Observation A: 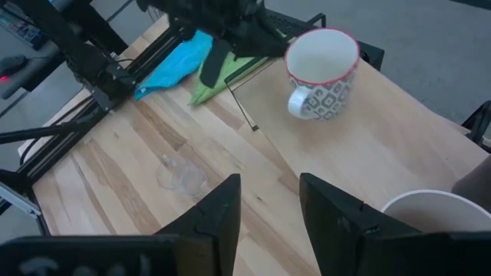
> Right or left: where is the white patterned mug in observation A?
right
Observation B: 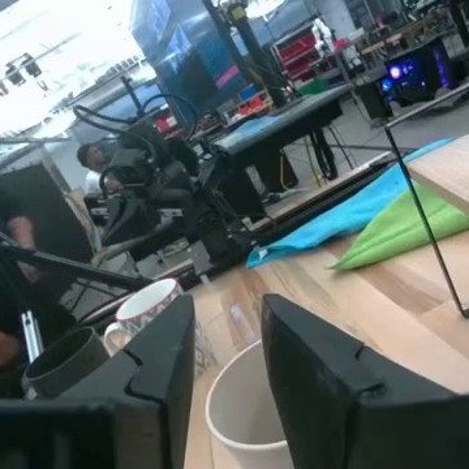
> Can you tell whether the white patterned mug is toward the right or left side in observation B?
left
